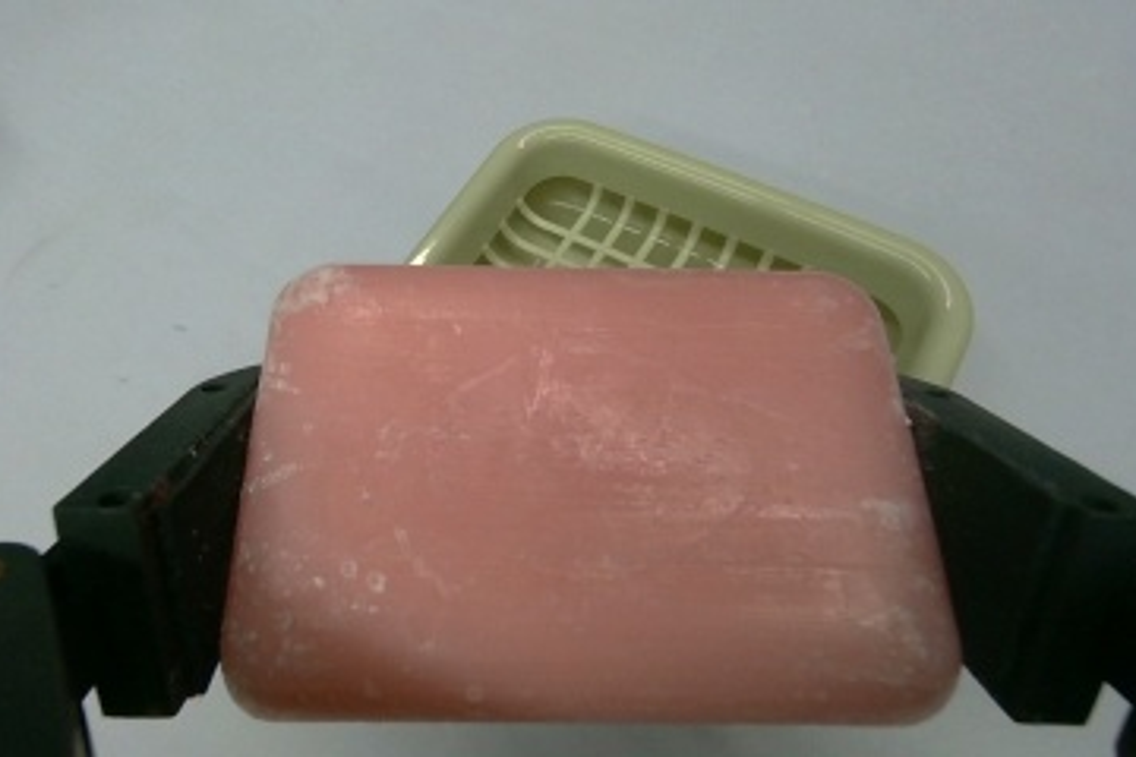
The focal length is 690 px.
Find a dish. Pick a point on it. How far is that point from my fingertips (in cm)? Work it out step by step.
Where the fingertips would meet: pixel (561, 418), depth ≈ 11.2 cm
Dish: pixel (721, 216), depth ≈ 17.4 cm
Ahead = object depth - fingertip depth = 17.4 - 11.2 = 6.2 cm
Right of the fingertips ≈ 4.6 cm
Down from the fingertips ≈ -4.8 cm
Straight-line distance = sqrt(ahead^2 + right^2 + down^2) = sqrt(6.2^2 + 4.6^2 + (-4.8)^2) = 9.1 cm
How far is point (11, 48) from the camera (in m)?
0.29
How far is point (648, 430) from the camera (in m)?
0.07
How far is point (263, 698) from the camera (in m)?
0.06
